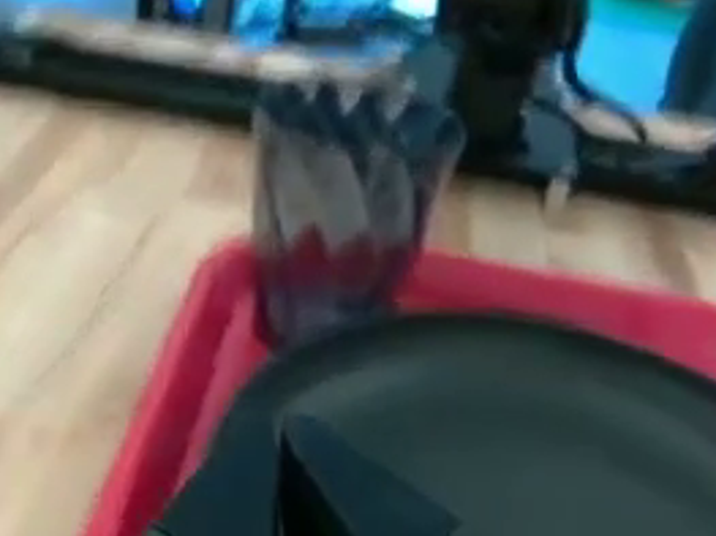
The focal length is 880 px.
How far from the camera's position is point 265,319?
42.0 cm

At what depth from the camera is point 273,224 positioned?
0.390m

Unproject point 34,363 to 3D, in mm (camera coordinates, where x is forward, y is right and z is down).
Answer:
(378, -146, 43)

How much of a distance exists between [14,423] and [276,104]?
6.96 inches

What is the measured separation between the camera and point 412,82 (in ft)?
1.953

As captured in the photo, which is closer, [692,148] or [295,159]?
[295,159]

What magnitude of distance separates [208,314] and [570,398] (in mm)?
163

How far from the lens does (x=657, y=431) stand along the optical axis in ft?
1.268

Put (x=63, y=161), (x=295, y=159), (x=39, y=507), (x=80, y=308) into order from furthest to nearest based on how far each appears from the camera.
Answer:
(x=63, y=161), (x=80, y=308), (x=295, y=159), (x=39, y=507)

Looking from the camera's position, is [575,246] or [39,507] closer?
[39,507]

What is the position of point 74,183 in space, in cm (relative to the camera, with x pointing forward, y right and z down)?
(52.1, -17.3, -5.2)

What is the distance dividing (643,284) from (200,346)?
0.281 metres

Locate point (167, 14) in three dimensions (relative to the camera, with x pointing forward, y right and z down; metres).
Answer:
(2.649, -0.584, -0.771)

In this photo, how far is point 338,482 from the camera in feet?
0.277

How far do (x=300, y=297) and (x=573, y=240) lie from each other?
0.776ft

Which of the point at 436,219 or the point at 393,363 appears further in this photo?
the point at 436,219

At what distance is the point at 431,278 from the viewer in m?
0.471

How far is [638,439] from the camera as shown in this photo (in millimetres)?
386

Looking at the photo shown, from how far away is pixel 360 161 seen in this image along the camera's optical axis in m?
0.366

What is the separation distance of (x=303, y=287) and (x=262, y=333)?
38 millimetres

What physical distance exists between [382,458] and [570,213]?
304 mm

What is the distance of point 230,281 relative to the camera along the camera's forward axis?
1.430 ft

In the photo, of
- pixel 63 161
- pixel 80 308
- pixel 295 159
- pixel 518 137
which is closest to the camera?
pixel 295 159
